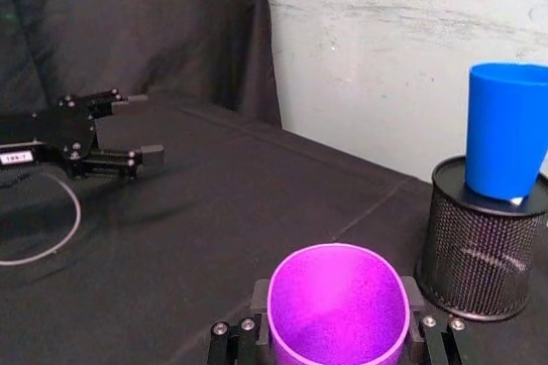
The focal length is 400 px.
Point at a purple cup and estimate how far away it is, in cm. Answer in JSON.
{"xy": [335, 318], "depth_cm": 17.2}
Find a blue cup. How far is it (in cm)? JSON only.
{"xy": [515, 130], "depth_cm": 24.2}
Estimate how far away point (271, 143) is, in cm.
59.3
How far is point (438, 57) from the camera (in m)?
0.704
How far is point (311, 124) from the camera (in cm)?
101.4
